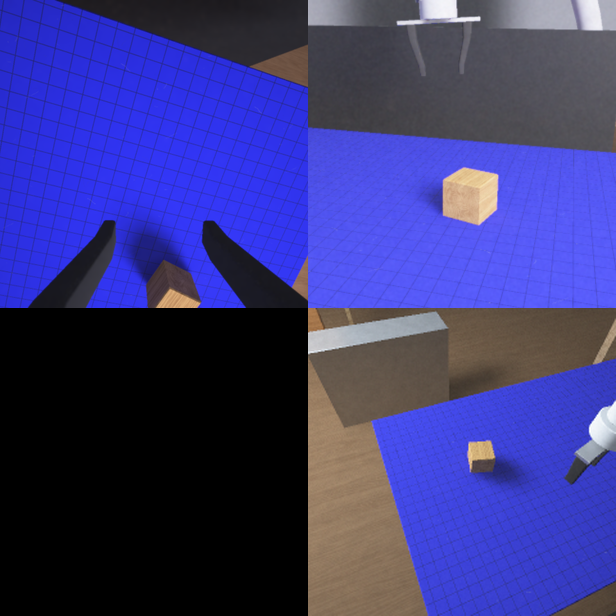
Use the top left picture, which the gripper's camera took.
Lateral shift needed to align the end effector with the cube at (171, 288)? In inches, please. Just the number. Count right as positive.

1.1

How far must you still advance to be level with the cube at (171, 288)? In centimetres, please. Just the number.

11.5

